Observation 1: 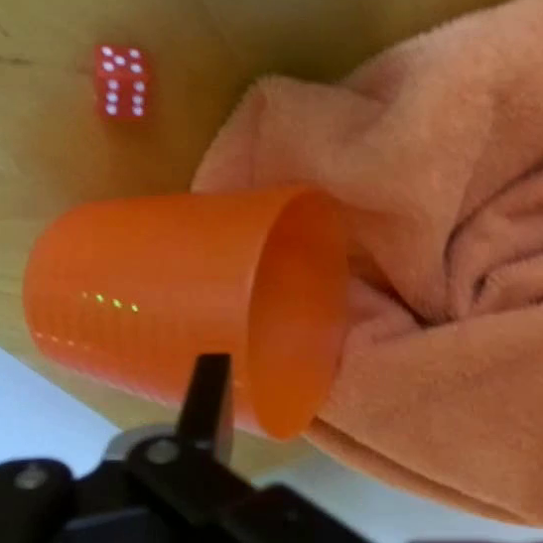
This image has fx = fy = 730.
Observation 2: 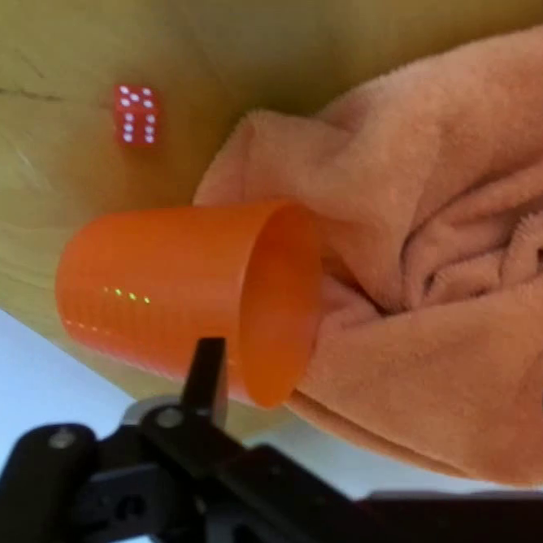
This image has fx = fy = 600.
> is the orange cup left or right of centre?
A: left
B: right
A
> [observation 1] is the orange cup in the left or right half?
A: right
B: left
B
